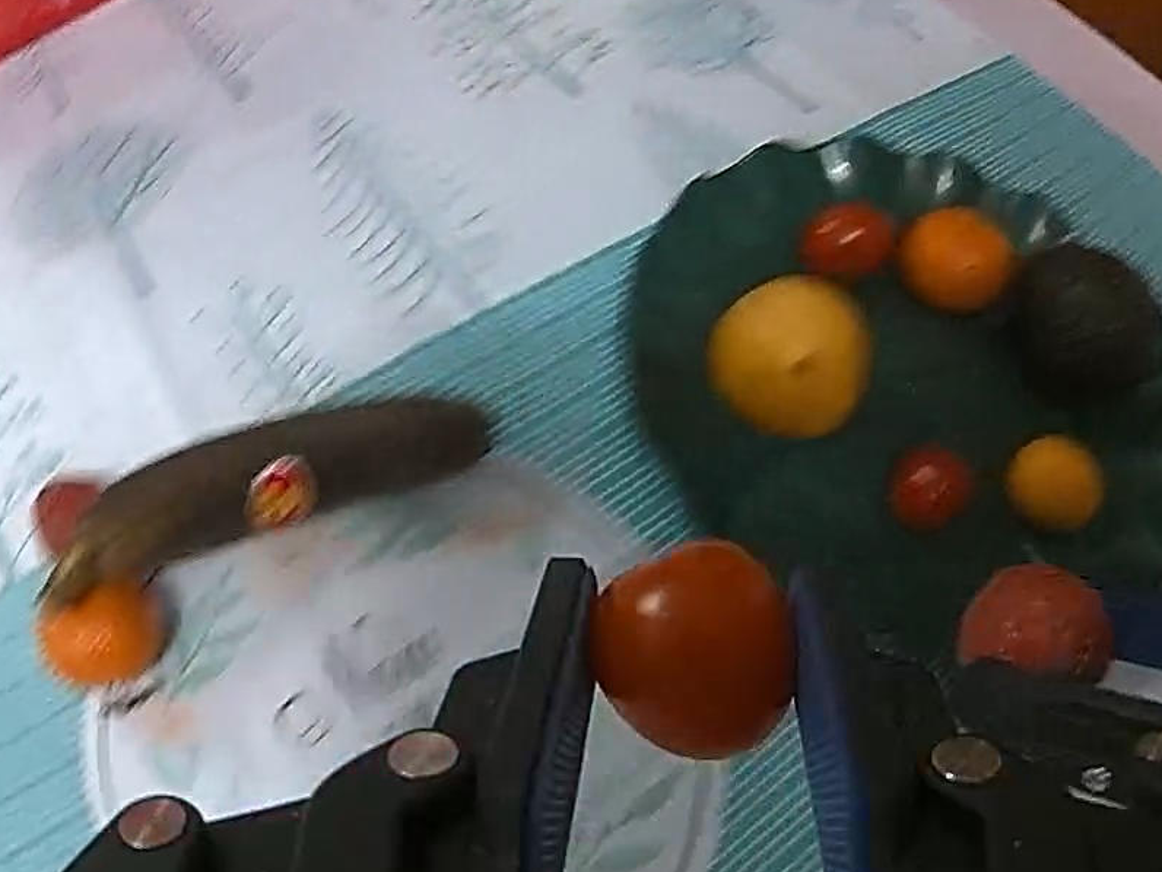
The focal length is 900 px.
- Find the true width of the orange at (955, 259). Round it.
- 2 inches
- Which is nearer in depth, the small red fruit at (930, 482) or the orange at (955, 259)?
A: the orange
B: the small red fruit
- B
